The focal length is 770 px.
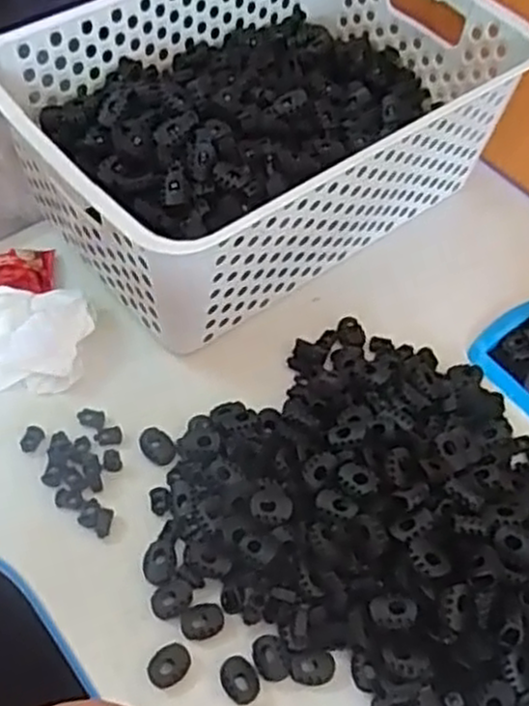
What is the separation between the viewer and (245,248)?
0.422 m

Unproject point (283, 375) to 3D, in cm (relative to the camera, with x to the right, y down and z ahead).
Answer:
(1.1, 1.4, 47.3)

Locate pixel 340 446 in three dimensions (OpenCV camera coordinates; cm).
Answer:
(4.0, 5.1, 41.2)

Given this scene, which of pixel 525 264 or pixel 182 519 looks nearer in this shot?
pixel 182 519

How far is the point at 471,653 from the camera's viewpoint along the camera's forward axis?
0.351 meters

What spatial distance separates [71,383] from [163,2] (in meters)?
0.267

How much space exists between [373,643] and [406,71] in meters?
0.421

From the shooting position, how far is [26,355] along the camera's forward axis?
45.2 cm

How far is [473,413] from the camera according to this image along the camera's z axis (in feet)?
1.489

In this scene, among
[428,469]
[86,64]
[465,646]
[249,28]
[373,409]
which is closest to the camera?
[465,646]

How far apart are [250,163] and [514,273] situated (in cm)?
20.6

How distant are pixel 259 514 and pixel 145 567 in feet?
0.218

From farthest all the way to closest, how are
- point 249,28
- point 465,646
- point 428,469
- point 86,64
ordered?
point 249,28 → point 86,64 → point 428,469 → point 465,646

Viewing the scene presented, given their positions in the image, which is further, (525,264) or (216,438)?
(525,264)

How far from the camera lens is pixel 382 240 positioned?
0.552 metres

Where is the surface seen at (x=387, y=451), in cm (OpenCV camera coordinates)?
(6.4, 5.2, 40.3)

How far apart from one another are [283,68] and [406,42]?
0.097 meters

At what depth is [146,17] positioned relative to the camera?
1.740 ft

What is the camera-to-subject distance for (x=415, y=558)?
357 millimetres

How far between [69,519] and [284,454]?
122 millimetres

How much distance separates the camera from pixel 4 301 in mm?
478

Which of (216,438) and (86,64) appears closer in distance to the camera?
(216,438)

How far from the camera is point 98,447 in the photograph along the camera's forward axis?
17.06 inches
